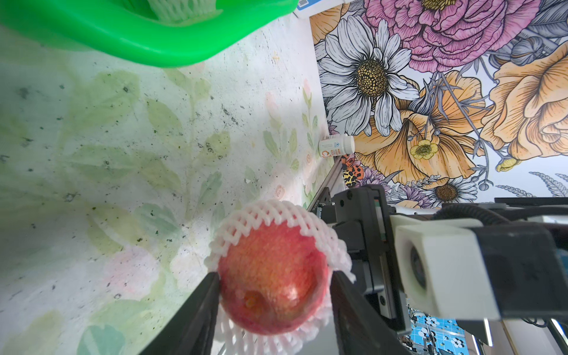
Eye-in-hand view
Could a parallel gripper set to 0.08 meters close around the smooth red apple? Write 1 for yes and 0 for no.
1
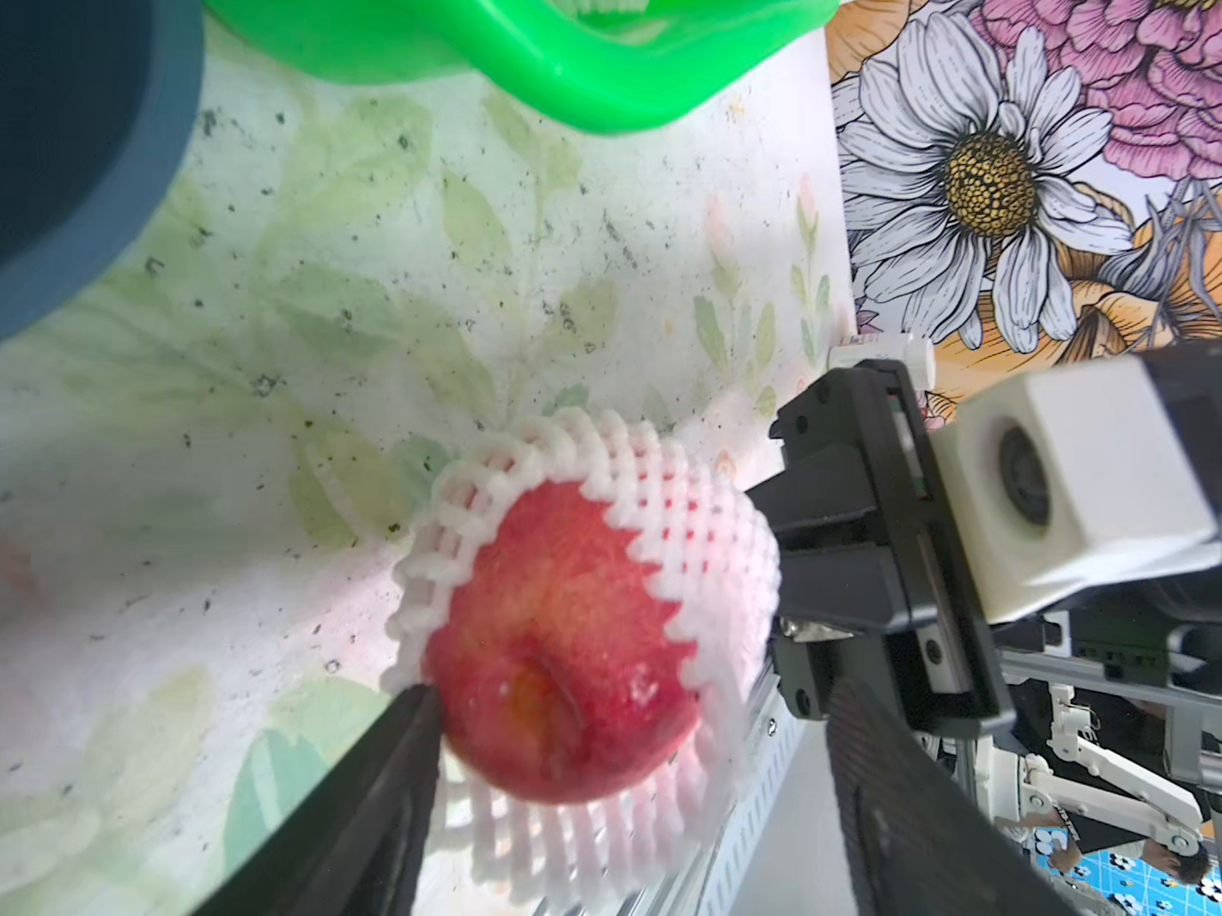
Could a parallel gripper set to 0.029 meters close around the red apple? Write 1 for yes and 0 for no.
0
